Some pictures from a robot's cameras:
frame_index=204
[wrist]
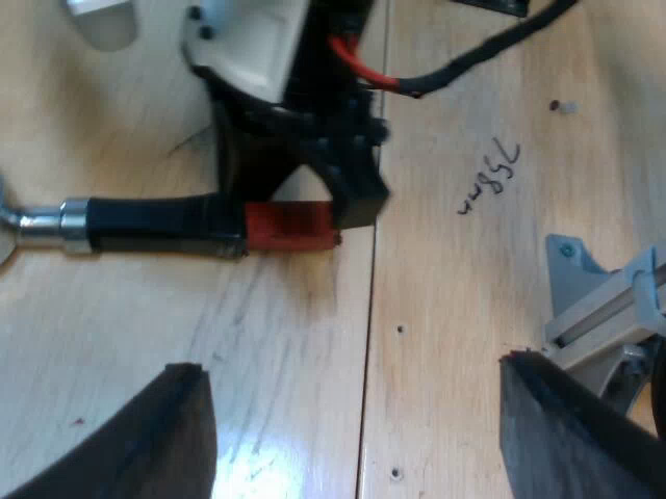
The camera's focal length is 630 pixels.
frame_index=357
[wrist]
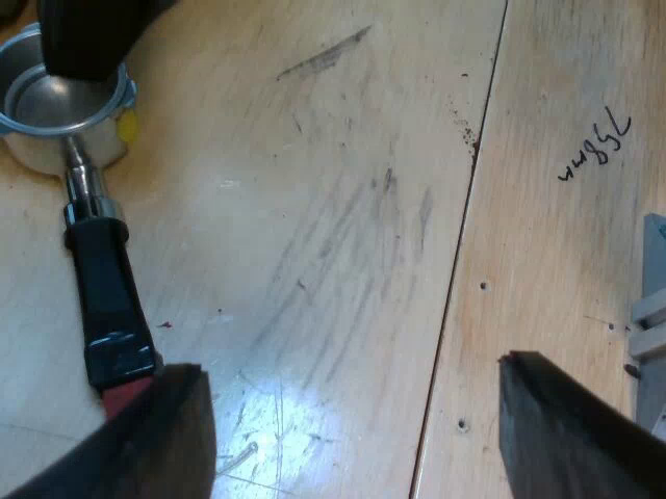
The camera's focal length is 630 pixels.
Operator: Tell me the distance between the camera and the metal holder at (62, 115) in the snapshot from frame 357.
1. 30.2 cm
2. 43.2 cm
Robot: 1. 30.2 cm
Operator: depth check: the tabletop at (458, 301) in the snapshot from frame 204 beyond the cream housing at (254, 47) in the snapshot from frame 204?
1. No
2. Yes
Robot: 2. Yes
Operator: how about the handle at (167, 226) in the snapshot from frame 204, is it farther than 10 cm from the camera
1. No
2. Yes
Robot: 2. Yes
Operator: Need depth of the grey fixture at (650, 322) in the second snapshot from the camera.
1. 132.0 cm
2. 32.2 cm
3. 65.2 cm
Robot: 2. 32.2 cm
